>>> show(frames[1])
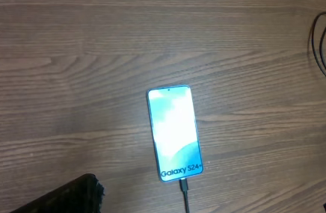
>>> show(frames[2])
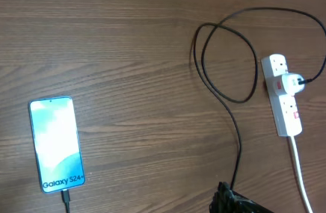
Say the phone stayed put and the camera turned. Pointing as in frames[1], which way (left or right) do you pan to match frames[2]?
right
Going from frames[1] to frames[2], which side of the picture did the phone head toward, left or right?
left
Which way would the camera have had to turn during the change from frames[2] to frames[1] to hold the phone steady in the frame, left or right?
right
